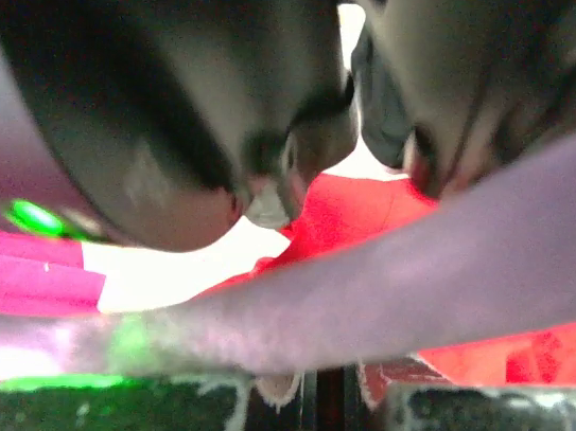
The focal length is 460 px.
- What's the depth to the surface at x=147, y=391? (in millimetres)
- 34 millimetres.
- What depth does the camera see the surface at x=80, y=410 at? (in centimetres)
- The camera is 3.4 centimetres from the surface at x=80, y=410.
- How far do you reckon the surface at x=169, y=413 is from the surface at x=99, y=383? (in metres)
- Just about 0.006 metres.
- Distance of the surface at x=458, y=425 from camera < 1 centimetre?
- No
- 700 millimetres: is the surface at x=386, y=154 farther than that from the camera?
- No
